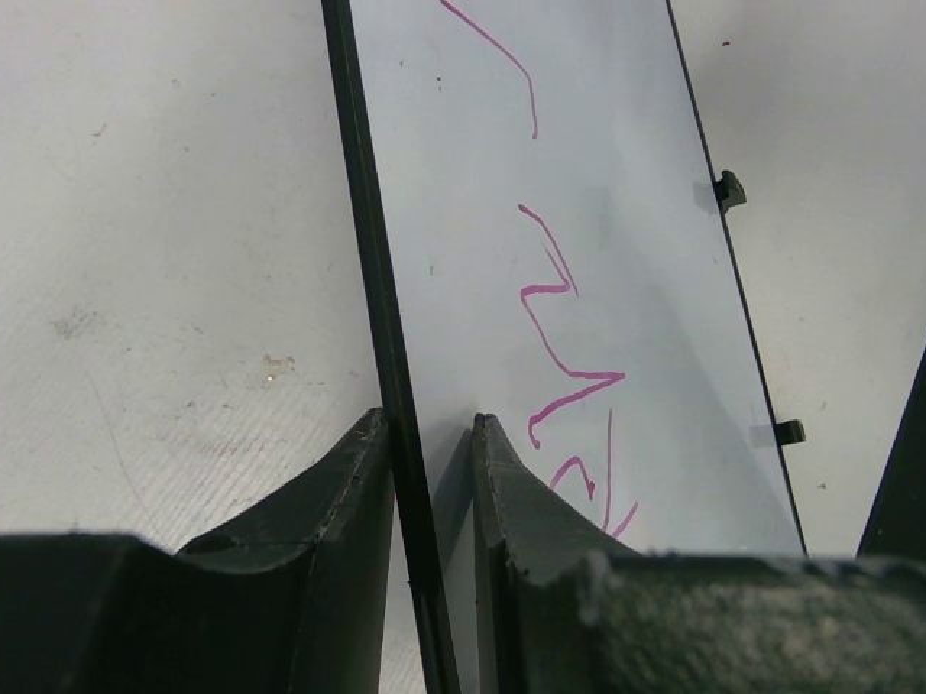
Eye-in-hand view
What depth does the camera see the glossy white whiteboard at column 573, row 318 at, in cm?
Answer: 20.3
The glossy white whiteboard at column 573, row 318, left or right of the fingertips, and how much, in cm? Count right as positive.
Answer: +4.3
